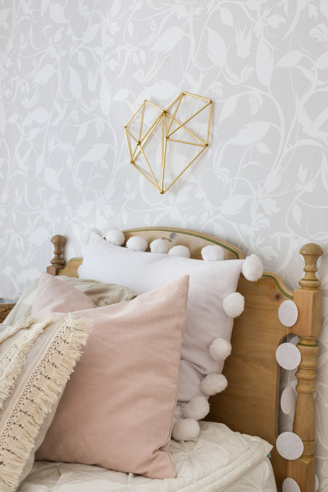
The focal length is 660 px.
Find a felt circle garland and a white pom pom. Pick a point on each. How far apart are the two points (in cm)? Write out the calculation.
Felt circle garland: at (288, 393), depth ≈ 181.7 cm
White pom pom: at (196, 408), depth ≈ 178.5 cm
Offset across the image ≈ 26.0 cm
Depth offset = 181.7 - 178.5 = 3.2 cm
Straight-line distance = √(offset across the image² + depth offset²) = √(26.0² + 3.2²) = 26.2 cm
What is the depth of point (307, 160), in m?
1.865
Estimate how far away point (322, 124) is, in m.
1.837
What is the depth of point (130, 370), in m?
1.589
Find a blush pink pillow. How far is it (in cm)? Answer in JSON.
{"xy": [119, 380], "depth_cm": 157.9}
